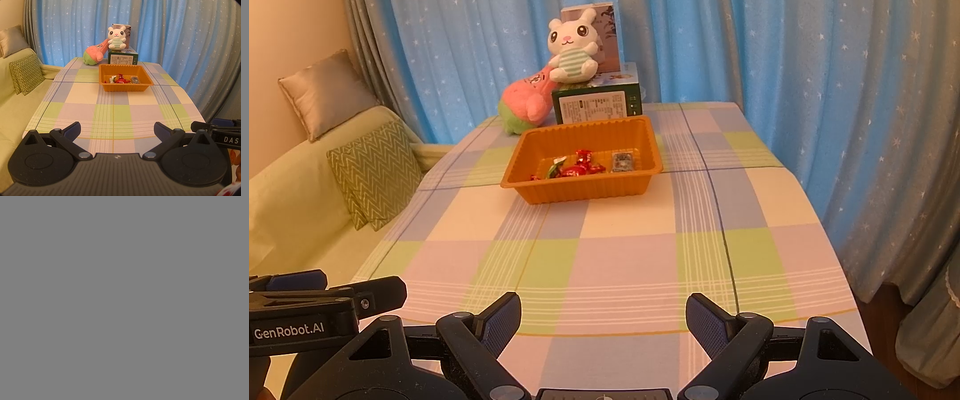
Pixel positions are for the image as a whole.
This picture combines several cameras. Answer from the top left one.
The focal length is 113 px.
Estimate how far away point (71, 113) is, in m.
0.426
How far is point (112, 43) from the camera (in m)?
0.698
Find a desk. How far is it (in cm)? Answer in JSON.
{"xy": [112, 105], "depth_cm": 49.0}
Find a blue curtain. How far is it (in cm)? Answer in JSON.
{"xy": [165, 37], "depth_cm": 87.8}
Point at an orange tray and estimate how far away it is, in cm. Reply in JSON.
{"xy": [126, 87], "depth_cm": 55.6}
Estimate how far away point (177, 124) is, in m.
0.423
